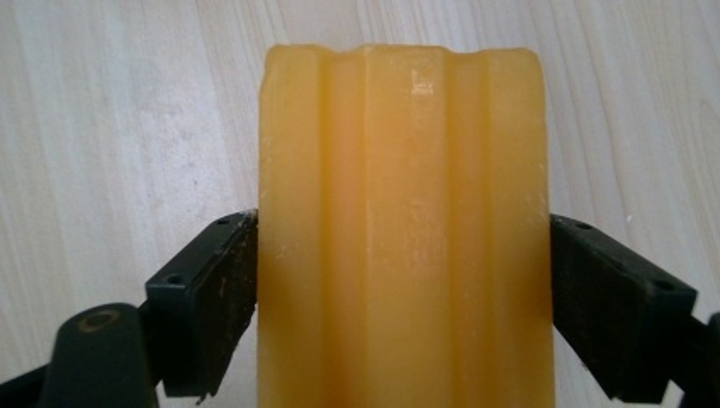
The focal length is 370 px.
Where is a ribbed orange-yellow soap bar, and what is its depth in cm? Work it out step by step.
Pixel: (406, 323)
Endpoints: (260, 226), (547, 226)
Size in pixels = 547 − 260 = 287 px
Real size ≈ 6.3 cm
Distance from the camera = focal length × real size / size in pixels = 370 × 6.3 / 287 = 8.1 cm
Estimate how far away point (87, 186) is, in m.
0.168
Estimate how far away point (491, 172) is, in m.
0.080
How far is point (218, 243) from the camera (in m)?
0.078
